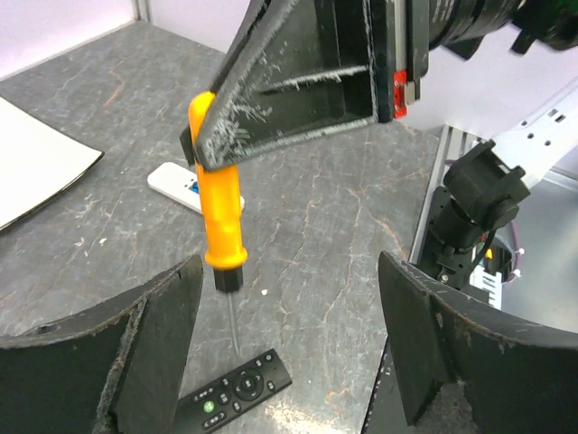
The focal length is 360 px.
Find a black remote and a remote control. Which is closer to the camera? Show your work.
Black remote: at (215, 404), depth ≈ 32.0 cm
Remote control: at (172, 180), depth ≈ 47.5 cm
Compare the depths: 32.0 < 47.5
Closer: black remote
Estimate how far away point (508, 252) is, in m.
0.52
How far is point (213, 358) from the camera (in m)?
0.36
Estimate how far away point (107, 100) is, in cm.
58.7
